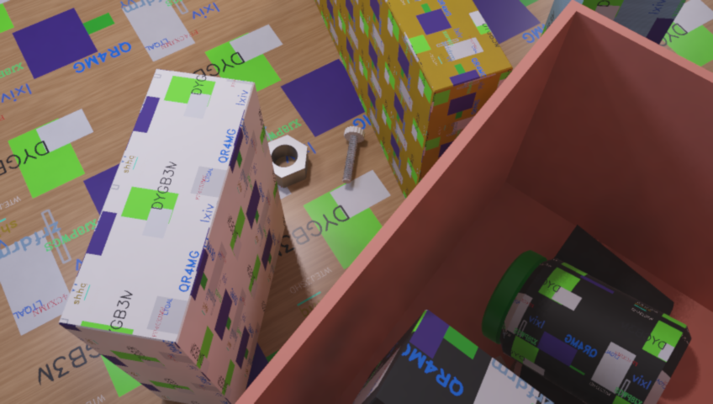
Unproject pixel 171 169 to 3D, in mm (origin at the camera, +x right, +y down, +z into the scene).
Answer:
(-105, -18, 375)

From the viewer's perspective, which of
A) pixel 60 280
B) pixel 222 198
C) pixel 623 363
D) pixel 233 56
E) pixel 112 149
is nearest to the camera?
pixel 222 198

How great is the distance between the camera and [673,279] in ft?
1.786

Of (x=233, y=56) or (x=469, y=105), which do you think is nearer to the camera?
(x=469, y=105)

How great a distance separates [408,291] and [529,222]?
0.497 feet

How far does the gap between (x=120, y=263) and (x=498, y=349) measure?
0.311 meters

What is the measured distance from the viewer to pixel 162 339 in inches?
13.00

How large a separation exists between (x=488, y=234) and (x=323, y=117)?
0.633ft

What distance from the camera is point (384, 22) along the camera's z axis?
1.575 feet

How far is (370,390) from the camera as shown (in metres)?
0.349

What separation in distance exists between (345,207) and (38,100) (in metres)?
0.323

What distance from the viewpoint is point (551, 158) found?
53.0 centimetres

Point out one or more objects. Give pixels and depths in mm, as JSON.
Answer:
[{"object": "nut", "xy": [293, 151], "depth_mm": 603}, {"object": "bolt", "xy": [353, 140], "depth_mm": 608}]

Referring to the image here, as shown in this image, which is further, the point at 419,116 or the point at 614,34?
the point at 419,116

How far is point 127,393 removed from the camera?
1.692ft

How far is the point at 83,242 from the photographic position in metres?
0.574

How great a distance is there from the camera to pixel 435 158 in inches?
19.93

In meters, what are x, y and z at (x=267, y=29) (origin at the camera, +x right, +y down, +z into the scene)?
(-0.092, -0.179, 0.685)
